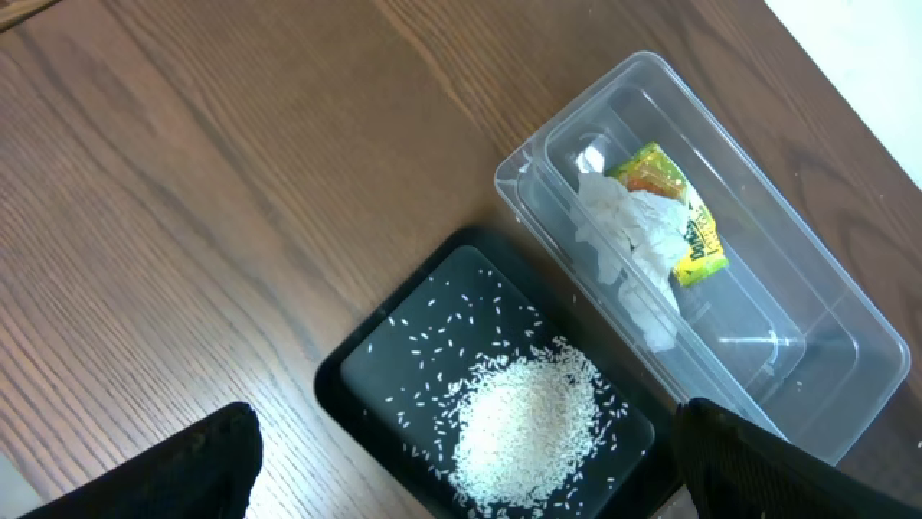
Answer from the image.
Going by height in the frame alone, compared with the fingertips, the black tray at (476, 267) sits higher.
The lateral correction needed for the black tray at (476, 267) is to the right.
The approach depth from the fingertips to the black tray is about 11.7 inches.
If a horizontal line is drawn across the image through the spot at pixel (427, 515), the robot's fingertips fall above it.
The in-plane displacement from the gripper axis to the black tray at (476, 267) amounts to 0.4 inches right and 4.5 inches down.
